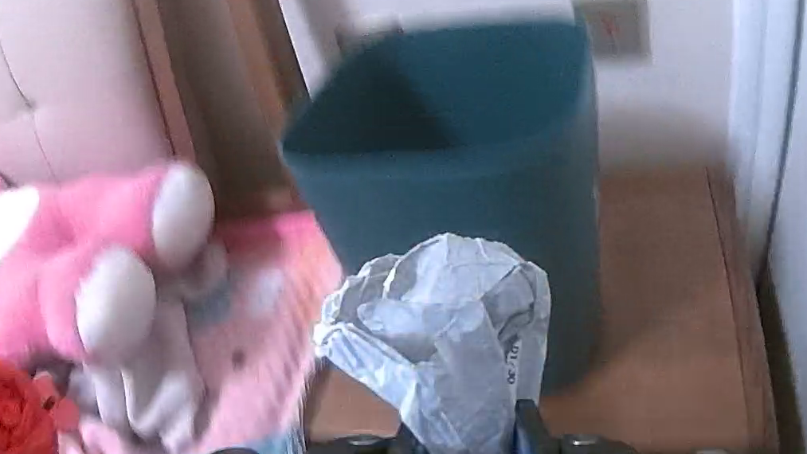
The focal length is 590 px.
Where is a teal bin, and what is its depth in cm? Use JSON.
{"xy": [467, 130], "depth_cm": 56.8}
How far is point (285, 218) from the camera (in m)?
0.726
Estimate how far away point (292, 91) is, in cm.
62.7
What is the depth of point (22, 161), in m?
0.682
